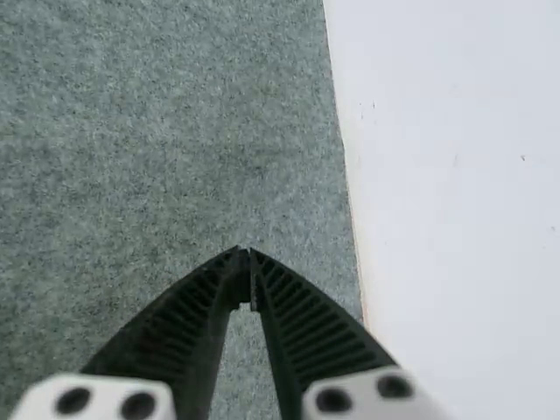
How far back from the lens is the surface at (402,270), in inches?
14.5in
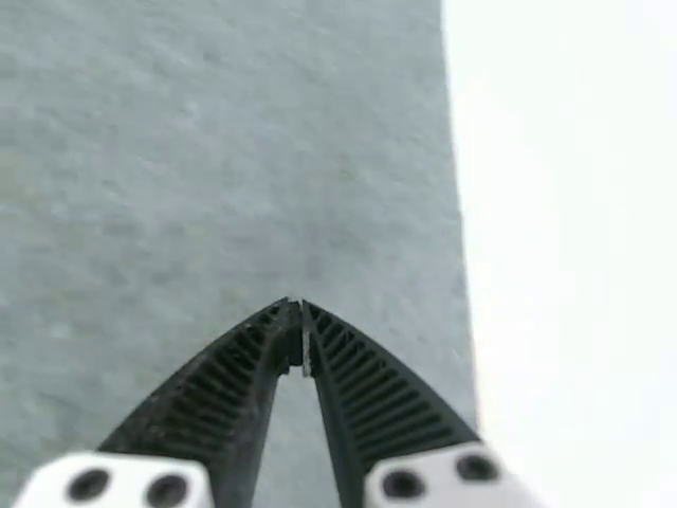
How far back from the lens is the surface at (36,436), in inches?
8.7in
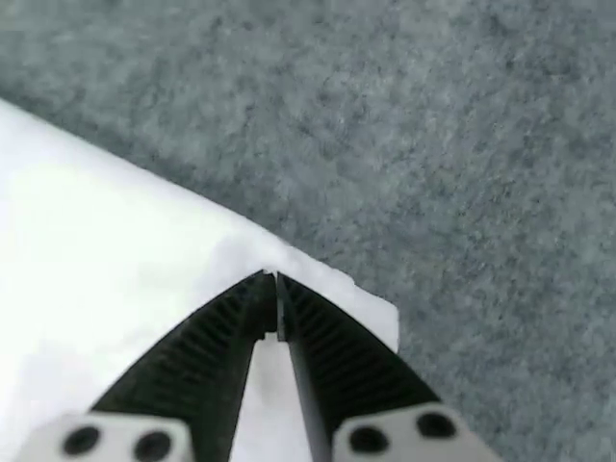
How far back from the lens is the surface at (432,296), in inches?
6.0in
